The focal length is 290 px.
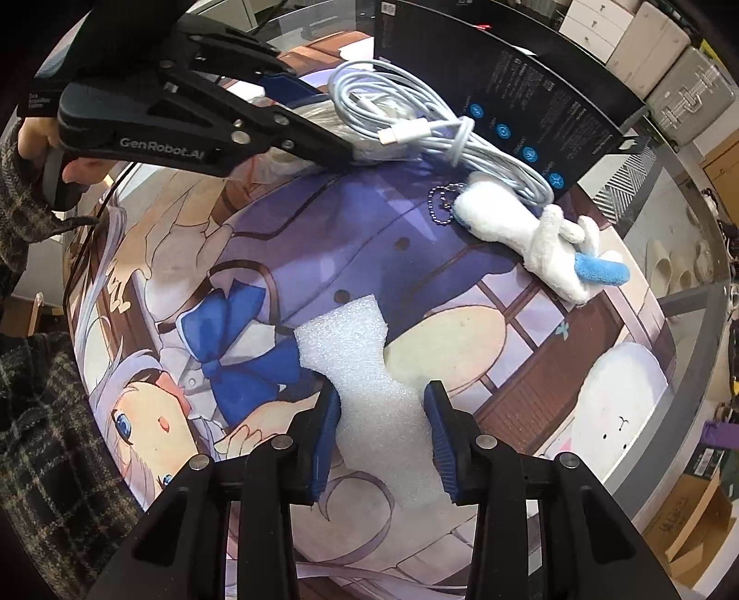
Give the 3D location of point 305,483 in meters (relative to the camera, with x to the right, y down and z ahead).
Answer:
(-0.019, 0.041, 0.060)

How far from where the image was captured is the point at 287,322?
0.405 ft

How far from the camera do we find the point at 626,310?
0.415ft

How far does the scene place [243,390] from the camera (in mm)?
118

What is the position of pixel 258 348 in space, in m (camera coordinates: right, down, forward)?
(-0.058, 0.013, 0.122)

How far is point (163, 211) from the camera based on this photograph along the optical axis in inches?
5.15

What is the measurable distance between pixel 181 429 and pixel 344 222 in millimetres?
137

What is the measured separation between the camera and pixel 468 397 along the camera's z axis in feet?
0.392

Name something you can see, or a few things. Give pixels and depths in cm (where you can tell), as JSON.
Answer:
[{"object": "plush toy", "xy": [530, 230], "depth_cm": 11.4}, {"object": "cable", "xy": [415, 115]}]

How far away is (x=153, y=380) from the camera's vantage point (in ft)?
0.385

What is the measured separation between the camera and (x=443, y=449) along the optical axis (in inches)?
3.07

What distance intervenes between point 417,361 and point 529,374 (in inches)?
2.17

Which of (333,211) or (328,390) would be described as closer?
(328,390)

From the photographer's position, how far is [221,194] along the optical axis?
0.432ft

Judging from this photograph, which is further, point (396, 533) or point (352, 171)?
point (352, 171)

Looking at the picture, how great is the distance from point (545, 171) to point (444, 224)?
0.236 feet

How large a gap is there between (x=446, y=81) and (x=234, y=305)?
0.578 ft
